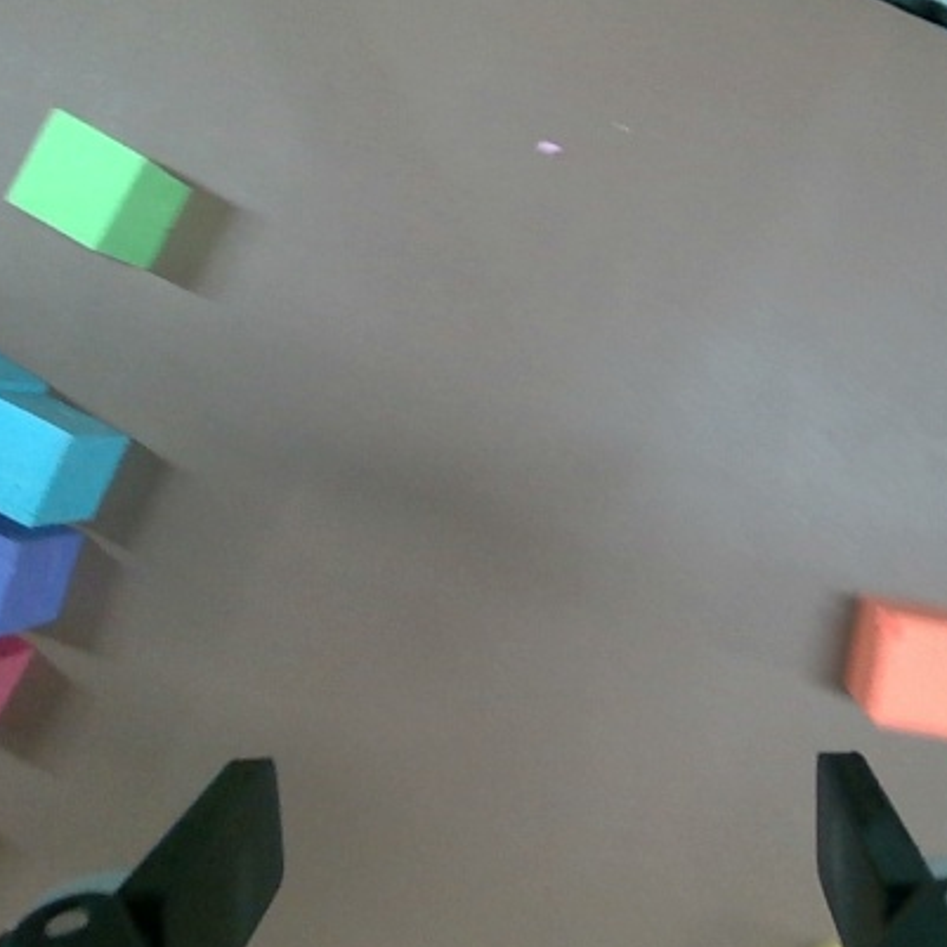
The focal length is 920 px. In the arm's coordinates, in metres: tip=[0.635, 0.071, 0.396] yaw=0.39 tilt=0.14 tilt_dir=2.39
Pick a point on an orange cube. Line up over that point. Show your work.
Orange cube: at (922, 667)
Spot straight below the gripper: (626, 538)
Gap right in the picture ≈ 0.159 m
Gap up in the picture ≈ -0.064 m
Picture right, in the arm's axes = (cos(yaw), sin(yaw)) = (cos(0.39), sin(0.39)) = (0.925, 0.380)
Picture up, in the arm's axes = (-sin(yaw), cos(yaw)) = (-0.380, 0.925)
Move = gap right × picture right + gap up × picture up = 0.159 × (0.925, 0.380) + (-0.064) × (-0.380, 0.925) = (0.171, 0.001) m
Goal = tip + move = (0.635, 0.071) + (0.171, 0.001) = (0.806, 0.072) m
Distance to move = √(0.171² + 0.001²) = 0.171 m
Already lined up (within 0.02 m)? 0.171 ≥ 0.02, so no
